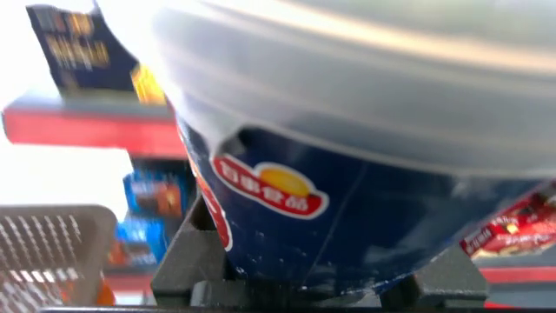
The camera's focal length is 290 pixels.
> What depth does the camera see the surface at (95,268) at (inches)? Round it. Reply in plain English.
10 in.
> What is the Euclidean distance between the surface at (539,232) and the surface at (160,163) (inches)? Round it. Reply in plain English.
Close to 37 in.
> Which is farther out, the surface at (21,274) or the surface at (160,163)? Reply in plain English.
The more distant is the surface at (160,163).
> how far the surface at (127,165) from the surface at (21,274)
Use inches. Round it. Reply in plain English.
Straight line: 15 in.
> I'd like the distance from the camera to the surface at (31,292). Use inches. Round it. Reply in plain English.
Roughly 11 in from the viewpoint.
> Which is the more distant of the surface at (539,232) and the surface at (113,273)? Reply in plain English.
That's the surface at (539,232).
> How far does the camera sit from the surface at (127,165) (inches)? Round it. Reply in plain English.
It's roughly 26 in from the lens.
